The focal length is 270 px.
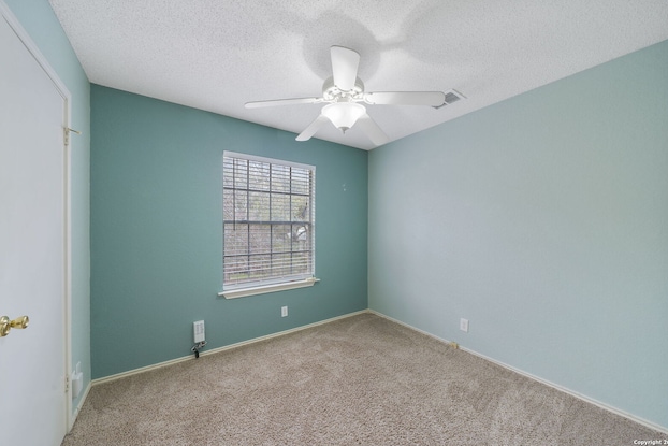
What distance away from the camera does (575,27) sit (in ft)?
4.91

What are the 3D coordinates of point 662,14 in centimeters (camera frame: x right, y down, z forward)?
(175, -111, 141)

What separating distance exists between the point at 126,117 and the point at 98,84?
281 mm

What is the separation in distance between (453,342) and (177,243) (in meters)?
2.90

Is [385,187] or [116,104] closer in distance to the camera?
[116,104]

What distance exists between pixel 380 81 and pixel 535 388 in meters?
2.66

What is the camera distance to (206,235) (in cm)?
259

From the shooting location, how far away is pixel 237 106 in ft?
8.18

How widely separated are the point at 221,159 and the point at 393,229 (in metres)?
2.20

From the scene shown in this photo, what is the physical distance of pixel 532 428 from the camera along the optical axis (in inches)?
65.5

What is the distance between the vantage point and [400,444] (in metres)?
1.54

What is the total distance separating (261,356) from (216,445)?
1018 mm

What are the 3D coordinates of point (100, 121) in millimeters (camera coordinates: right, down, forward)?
(-1856, -805, 2116)

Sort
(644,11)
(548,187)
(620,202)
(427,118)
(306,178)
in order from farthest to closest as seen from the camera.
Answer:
(306,178) > (427,118) > (548,187) > (620,202) > (644,11)

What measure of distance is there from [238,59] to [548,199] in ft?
8.32

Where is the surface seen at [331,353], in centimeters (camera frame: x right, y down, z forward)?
(-2, 129, 263)

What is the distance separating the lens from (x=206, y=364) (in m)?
2.40

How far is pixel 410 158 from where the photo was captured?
10.6 ft

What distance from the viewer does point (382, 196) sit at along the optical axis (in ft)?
12.0

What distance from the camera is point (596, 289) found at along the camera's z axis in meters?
1.87

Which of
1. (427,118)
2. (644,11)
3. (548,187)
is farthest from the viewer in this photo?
(427,118)

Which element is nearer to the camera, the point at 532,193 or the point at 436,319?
the point at 532,193

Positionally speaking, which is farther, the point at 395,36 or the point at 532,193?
the point at 532,193
